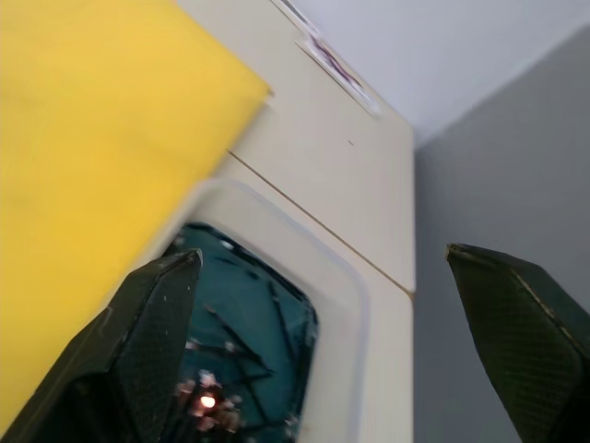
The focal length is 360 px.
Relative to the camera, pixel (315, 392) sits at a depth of 25 centimeters.
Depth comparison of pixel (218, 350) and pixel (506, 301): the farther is pixel (218, 350).
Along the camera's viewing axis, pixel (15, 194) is 19 centimeters out.
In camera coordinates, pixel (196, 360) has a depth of 21 centimeters.
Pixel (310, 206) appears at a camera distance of 39 centimeters.
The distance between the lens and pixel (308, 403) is 24 centimeters.
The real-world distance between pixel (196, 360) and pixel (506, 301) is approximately 18 centimeters.
